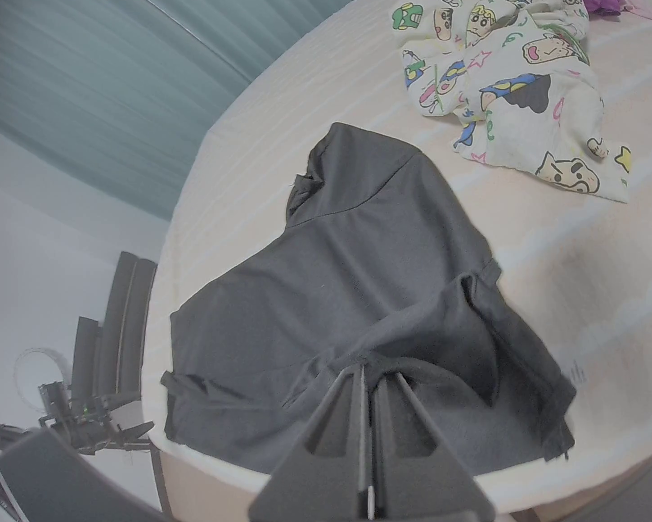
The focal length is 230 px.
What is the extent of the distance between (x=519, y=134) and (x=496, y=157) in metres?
0.03

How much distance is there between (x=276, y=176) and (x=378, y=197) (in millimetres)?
223

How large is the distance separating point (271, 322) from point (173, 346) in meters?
0.34

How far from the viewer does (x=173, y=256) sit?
0.68 meters

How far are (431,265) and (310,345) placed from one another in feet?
0.43

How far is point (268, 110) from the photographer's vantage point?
571 millimetres

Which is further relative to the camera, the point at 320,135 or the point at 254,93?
the point at 254,93

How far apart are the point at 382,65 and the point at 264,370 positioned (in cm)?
47.5

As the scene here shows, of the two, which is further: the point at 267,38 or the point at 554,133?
the point at 267,38

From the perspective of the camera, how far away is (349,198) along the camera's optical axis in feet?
0.80

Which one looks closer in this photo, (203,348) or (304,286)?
(304,286)

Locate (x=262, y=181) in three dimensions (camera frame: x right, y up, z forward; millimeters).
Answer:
(-118, 143, 411)

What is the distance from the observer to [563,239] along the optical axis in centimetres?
10.9

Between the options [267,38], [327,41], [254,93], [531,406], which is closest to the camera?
[531,406]

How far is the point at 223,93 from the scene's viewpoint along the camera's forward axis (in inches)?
51.36

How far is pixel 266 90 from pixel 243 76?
2.753 feet

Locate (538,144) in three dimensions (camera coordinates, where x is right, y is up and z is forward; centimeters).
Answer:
(14.3, 7.9, 10.8)

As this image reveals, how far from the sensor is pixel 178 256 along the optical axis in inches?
25.15

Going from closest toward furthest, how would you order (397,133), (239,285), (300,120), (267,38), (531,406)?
1. (531,406)
2. (397,133)
3. (239,285)
4. (300,120)
5. (267,38)

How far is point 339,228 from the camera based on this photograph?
23.7 cm

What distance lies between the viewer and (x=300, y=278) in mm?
257

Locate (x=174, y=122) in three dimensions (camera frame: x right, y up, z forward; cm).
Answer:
(-115.9, 98.2, 142.4)

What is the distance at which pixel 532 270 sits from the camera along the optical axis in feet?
0.40
